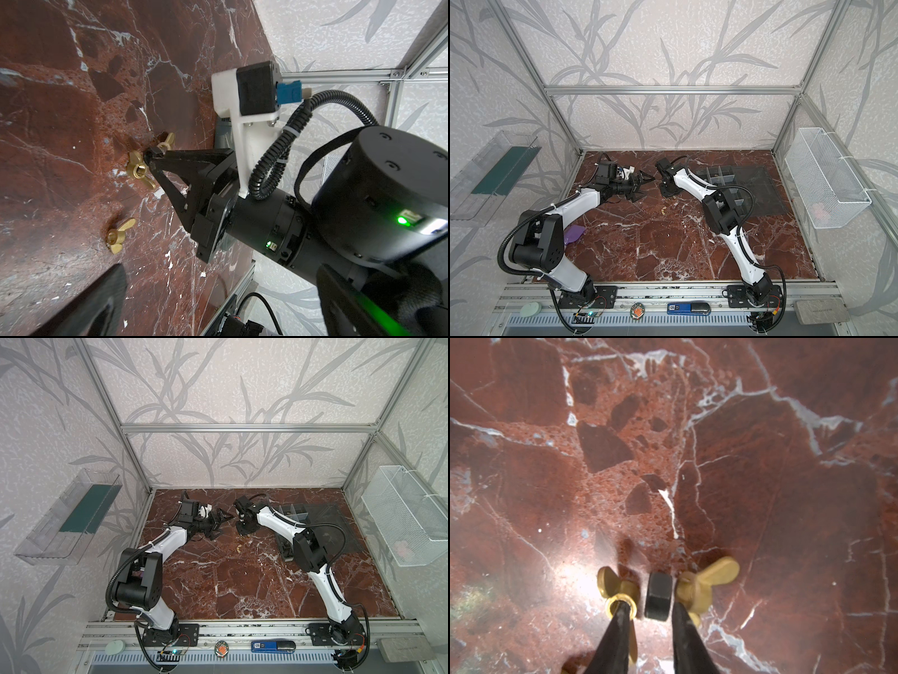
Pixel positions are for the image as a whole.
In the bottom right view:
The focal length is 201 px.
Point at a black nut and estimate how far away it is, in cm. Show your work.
Pixel: (658, 600)
Opposite edges: (646, 595), (671, 598)
Size in the image = √((671 - 646)² + (598 - 595)²) = 25 px
True size ≈ 1.2 cm
Distance = focal length · true size / size in the image = 201 · 1.2 / 25 = 9.6 cm
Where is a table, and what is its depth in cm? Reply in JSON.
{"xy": [772, 471], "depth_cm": 10.2}
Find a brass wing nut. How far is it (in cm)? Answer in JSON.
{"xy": [707, 576], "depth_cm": 10.5}
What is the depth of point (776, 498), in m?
0.104
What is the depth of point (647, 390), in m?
0.102
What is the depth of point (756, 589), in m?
0.112
